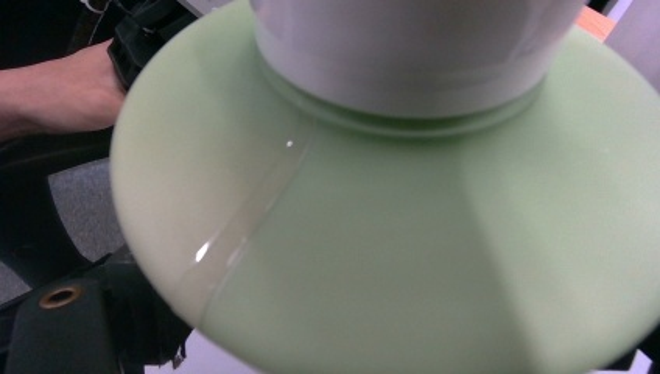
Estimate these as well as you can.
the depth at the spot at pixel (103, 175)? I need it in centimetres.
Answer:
~118.7 centimetres
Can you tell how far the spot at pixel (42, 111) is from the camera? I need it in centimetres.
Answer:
~24.4 centimetres
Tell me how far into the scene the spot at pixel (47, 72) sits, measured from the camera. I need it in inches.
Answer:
~9.6 inches
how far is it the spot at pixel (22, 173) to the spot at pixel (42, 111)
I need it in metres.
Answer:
~0.092 metres
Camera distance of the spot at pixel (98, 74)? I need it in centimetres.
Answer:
~23.5 centimetres
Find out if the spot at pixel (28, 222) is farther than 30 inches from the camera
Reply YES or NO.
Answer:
NO
